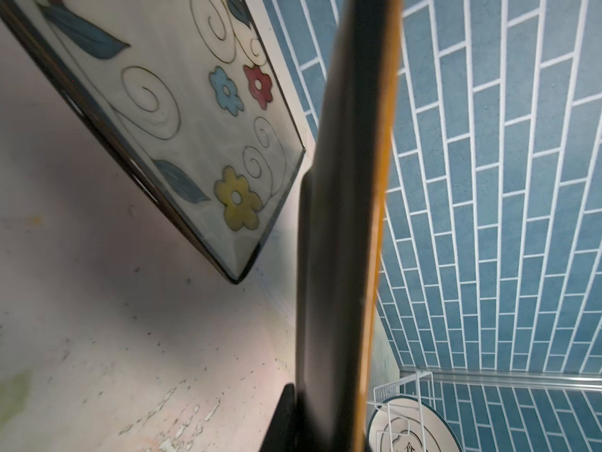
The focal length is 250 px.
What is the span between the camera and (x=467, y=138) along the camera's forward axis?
43.3 centimetres

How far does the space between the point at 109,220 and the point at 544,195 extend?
63.0cm

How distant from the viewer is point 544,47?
349 mm

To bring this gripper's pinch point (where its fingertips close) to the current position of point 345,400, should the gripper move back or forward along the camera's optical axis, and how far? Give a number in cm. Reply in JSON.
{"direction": "back", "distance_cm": 3.9}

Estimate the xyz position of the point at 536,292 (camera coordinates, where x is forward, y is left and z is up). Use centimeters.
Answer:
(55.8, -55.5, -14.5)

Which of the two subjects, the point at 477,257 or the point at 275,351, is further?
the point at 477,257

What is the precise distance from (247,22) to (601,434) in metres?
1.124

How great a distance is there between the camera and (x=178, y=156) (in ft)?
0.528

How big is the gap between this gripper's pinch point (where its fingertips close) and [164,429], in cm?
13.2

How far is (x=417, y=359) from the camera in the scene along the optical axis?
839 mm

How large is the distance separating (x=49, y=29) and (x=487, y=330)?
2.994 ft

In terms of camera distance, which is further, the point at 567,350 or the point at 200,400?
the point at 567,350

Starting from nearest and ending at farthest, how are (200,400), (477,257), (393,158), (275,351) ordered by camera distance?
(200,400)
(275,351)
(393,158)
(477,257)

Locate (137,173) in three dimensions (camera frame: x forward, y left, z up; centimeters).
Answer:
(13.3, 8.2, 2.4)

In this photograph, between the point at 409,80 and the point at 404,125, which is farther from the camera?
the point at 404,125

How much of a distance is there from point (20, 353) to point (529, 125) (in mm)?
600

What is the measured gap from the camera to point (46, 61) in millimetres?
110

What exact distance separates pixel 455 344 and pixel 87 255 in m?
0.909

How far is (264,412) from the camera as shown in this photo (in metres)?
0.238

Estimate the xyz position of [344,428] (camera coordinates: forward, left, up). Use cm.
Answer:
(5.0, -0.9, -4.0)

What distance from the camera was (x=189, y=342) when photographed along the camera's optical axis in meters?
0.186

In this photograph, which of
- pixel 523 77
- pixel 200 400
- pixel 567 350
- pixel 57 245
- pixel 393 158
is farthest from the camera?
pixel 567 350

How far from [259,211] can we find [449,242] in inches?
19.65

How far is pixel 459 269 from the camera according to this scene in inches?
23.07

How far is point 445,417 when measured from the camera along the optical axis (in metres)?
0.735

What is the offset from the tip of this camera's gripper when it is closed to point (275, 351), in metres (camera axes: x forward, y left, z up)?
(0.181, 0.031, -0.071)

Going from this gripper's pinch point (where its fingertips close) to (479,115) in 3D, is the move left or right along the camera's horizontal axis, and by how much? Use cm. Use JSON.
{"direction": "right", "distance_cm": 28.7}
